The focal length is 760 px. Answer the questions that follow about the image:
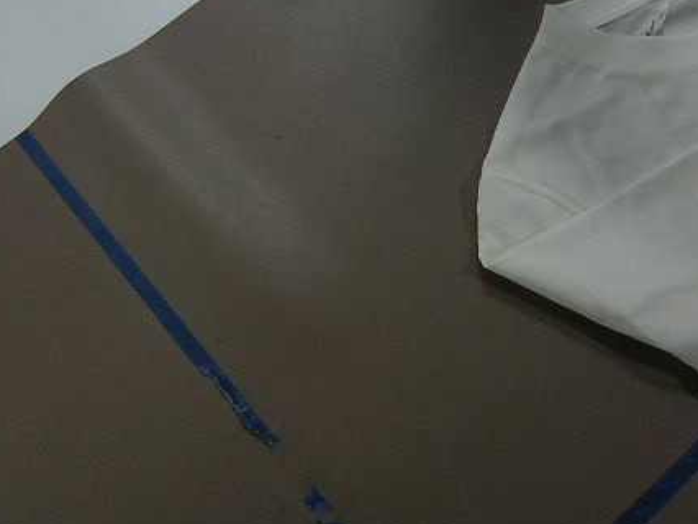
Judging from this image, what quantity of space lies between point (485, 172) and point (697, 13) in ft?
0.56

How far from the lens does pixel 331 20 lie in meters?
0.49

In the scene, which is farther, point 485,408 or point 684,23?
point 684,23

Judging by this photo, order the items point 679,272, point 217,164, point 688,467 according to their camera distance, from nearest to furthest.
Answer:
point 688,467 < point 679,272 < point 217,164

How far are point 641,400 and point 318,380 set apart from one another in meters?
0.17

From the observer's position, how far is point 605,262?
0.43 meters

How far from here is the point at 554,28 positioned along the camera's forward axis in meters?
0.48

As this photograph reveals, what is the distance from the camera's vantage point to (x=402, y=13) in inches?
19.30

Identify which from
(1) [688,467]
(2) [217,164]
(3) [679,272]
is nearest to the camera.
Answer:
(1) [688,467]

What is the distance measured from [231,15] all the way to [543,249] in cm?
25.0

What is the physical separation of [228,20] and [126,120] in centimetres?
9.5

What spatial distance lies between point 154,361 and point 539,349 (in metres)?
0.21

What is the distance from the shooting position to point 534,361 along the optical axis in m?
0.42

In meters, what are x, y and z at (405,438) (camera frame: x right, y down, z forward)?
(0.029, 0.092, 0.408)

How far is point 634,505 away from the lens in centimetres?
39.4

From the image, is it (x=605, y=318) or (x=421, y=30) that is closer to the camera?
(x=605, y=318)

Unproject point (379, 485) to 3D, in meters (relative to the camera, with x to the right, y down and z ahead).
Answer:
(0.015, 0.115, 0.401)

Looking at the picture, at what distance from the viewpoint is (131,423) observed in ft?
1.36

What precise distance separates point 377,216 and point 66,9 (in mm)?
369

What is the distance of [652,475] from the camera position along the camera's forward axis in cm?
39.9

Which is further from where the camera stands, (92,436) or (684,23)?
(684,23)

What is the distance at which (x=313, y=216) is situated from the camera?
1.471ft

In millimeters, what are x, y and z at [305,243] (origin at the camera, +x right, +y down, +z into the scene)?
(-25, -11, 444)
